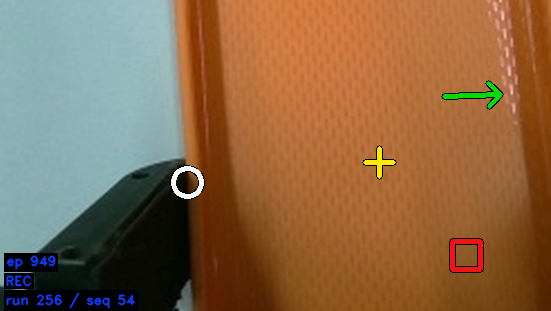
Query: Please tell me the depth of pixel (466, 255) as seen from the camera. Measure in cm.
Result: ~9.2 cm
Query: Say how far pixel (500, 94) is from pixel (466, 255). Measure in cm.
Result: ~3.3 cm
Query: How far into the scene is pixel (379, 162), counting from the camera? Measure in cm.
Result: ~9.5 cm
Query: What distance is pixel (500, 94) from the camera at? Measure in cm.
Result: ~9.3 cm
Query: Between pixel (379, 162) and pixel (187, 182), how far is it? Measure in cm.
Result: ~3.7 cm
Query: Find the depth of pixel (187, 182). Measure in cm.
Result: ~9.3 cm
